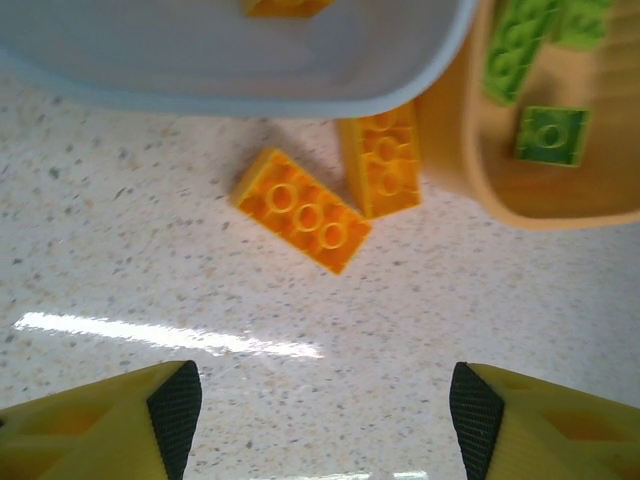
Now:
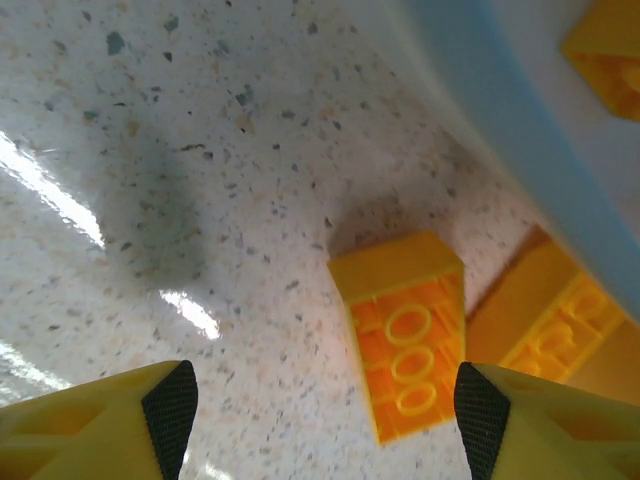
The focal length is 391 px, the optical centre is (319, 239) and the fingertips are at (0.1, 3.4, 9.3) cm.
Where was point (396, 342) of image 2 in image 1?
[286, 210]
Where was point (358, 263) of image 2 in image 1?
[239, 188]
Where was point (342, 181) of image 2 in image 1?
[202, 156]
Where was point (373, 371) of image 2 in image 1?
[293, 237]
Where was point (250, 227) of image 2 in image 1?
[178, 210]
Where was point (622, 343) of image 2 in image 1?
[427, 119]
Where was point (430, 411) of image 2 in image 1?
[350, 236]
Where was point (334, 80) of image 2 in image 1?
[155, 115]
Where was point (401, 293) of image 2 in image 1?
[261, 184]
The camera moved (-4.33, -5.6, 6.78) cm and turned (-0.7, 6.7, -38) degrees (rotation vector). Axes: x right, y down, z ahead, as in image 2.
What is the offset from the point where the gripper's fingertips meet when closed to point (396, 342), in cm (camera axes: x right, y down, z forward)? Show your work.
In image 1: (286, 210)
Lens distortion: small
Corrected for the turn = (286, 210) rotated by (0.7, -6.7, 38) degrees = (270, 176)
Disparity in y = 176 − 342 = -166 px
Pixels from centre = 176 − 239 = -63 px
Depth = (focal length × move down − pixels from centre × move ahead) / disparity = (391 × (-5.6) − (-63) × 6.78) / (-166) = (-2189.6 − (-427.14)) / (-166) = -1762.46 / (-166) = 10.6 cm
Right of the camera = (x − centre x) × depth / focal length = (396 − 319) × 10.6 / 391 = 2.1 cm
Down from the camera = (y − centre y) × depth / focal length = (342 − 239) × 10.6 / 391 = 2.8 cm
From the fingertips = (right, down, depth) − fingertips = (2.1, 2.8, 10.6) − (0.1, 3.4, 9.3) = (2.0, -0.6, 1.3) cm
Is that point where the fingertips would close? maybe
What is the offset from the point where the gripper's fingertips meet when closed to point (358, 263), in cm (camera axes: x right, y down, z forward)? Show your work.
In image 1: (239, 188)
Lens distortion: small
Corrected for the turn = (239, 188) rotated by (0.7, -6.7, 38) degrees = (245, 128)
Disparity in y = 128 − 263 = -135 px
Pixels from centre = 128 − 239 = -111 px
Depth = (focal length × move down − pixels from centre × move ahead) / disparity = (391 × (-5.6) − (-111) × 6.78) / (-135) = (-2189.6 − (-752.58)) / (-135) = -1437.02 / (-135) = 10.6 cm
Right of the camera = (x − centre x) × depth / focal length = (358 − 319) × 10.6 / 391 = 1.1 cm
Down from the camera = (y − centre y) × depth / focal length = (263 − 239) × 10.6 / 391 = 0.7 cm
From the fingertips = (right, down, depth) − fingertips = (1.1, 0.7, 10.6) − (0.1, 3.4, 9.3) = (1.0, -2.7, 1.3) cm
Is that point where the fingertips would close? no
